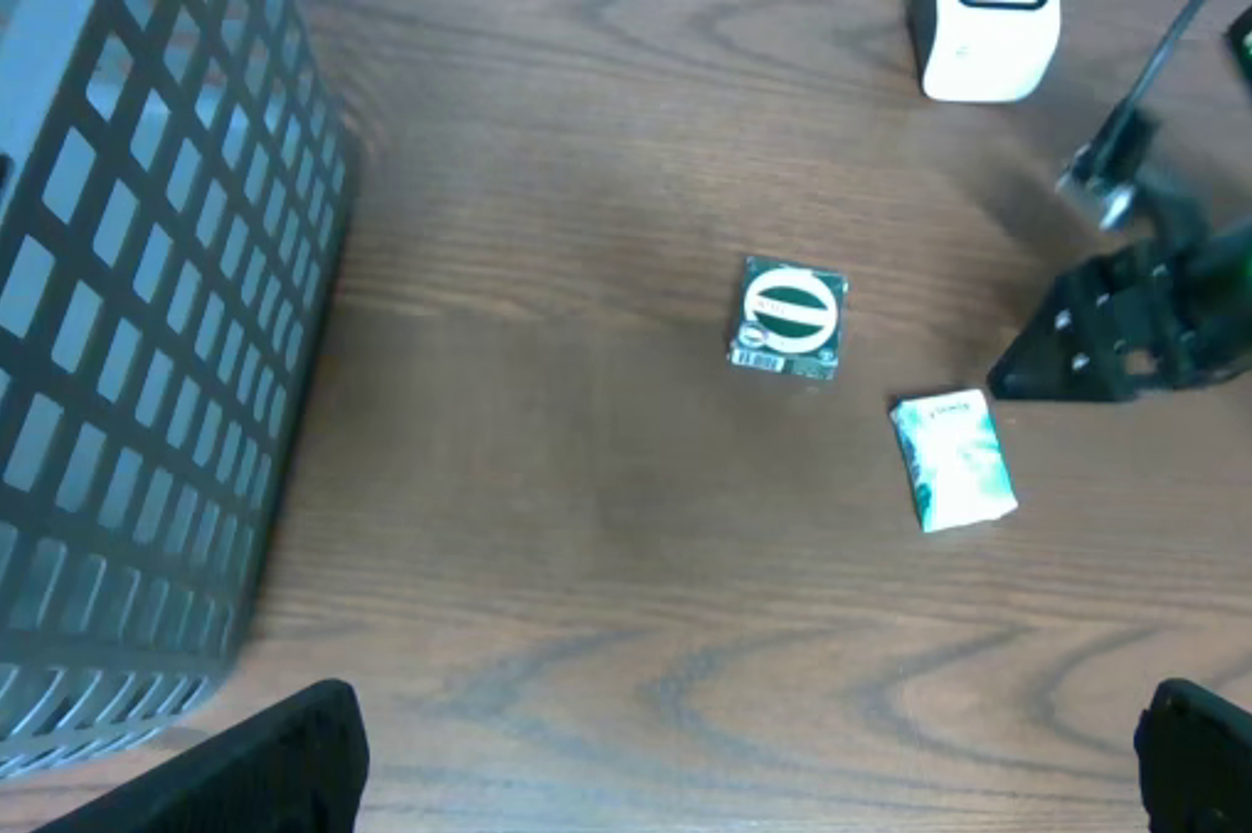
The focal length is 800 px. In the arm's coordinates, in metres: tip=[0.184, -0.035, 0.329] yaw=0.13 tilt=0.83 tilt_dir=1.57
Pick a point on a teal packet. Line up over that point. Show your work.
Teal packet: at (945, 427)
Spot straight below the gripper: (644, 746)
Gap right in the picture ≈ 0.164 m
Gap up in the picture ≈ 0.177 m
Picture right, in the arm's axes = (cos(yaw), sin(yaw)) = (cos(0.13), sin(0.13)) = (0.992, 0.130)
Picture up, in the arm's axes = (-sin(yaw), cos(yaw)) = (-0.130, 0.992)
Move = gap right · picture right + gap up · picture up = 0.164 · (0.992, 0.130) + 0.177 · (-0.130, 0.992) = (0.140, 0.197) m
Goal = tip + move = (0.184, -0.035) + (0.140, 0.197) = (0.324, 0.162) m
Distance to move = √(0.140² + 0.197²) = 0.242 m
Already lined up (within 0.02 m)? 0.242 ≥ 0.02, so no
